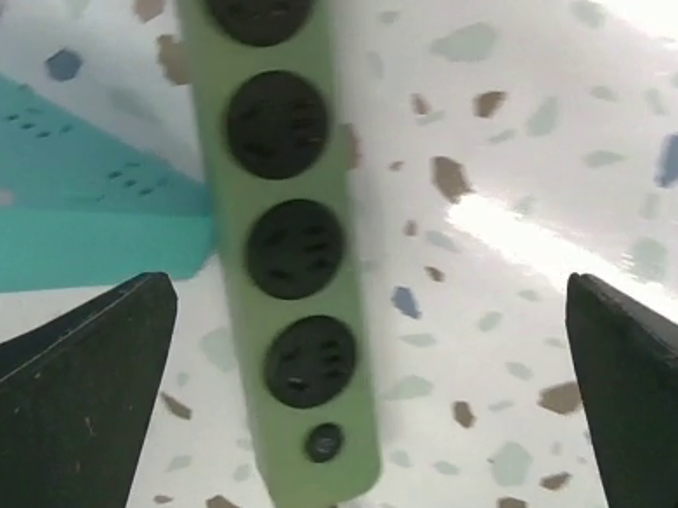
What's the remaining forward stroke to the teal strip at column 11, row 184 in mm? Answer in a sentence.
To be level with the teal strip at column 11, row 184, the gripper must still advance 53 mm.
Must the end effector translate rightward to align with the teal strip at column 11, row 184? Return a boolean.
False
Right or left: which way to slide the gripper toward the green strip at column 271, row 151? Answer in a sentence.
With the gripper as reference, the green strip at column 271, row 151 sits to the left.
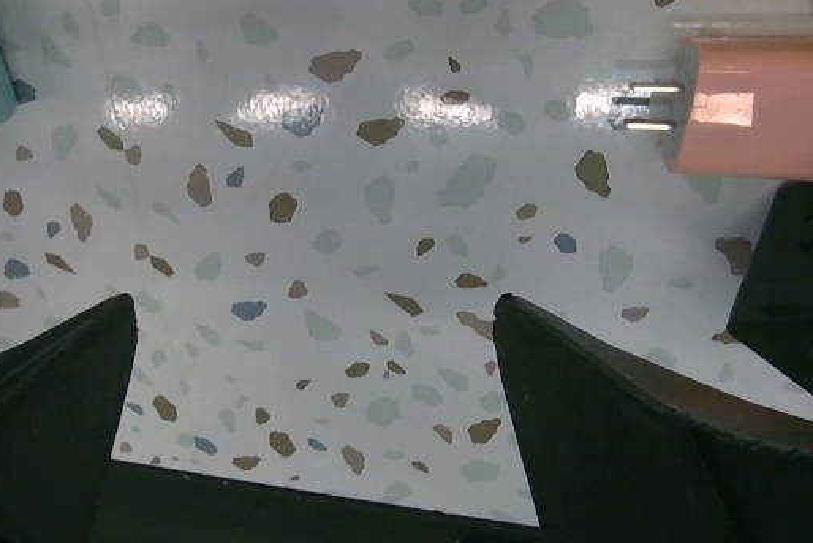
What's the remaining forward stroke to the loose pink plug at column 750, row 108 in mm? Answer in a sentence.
To be level with the loose pink plug at column 750, row 108, the gripper must still advance 65 mm.
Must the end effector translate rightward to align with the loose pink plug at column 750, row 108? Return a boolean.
True
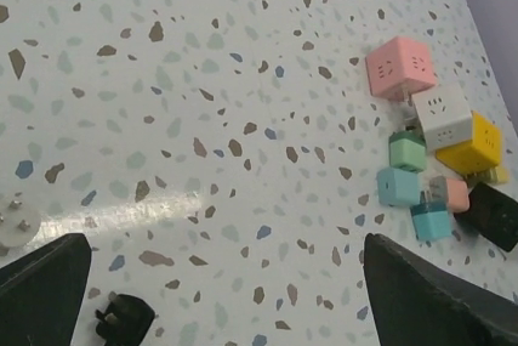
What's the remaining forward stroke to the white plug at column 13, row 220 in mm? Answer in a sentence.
To be level with the white plug at column 13, row 220, the gripper must still advance 105 mm.
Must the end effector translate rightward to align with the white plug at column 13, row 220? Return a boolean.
False
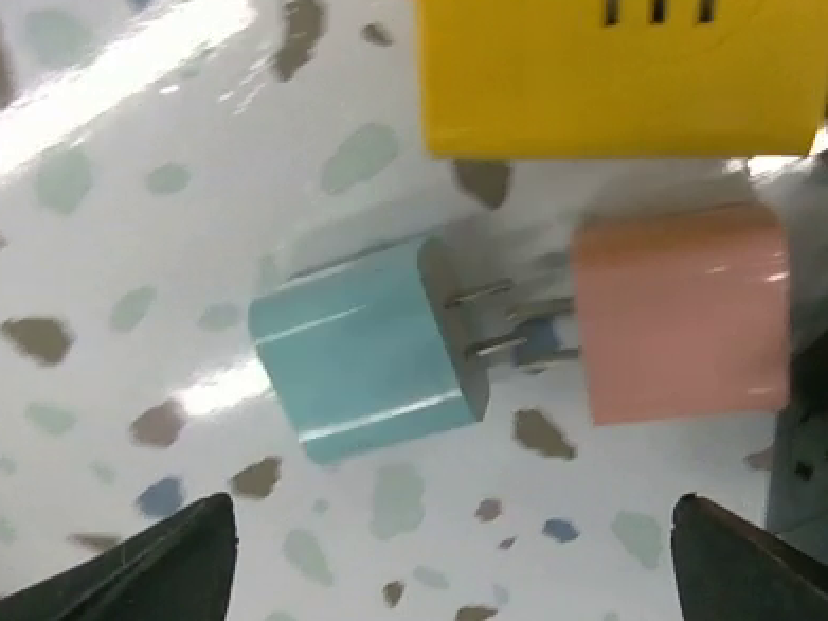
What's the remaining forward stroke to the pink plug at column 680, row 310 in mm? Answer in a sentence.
To be level with the pink plug at column 680, row 310, the gripper must still advance 41 mm.
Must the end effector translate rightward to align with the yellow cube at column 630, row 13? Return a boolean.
True
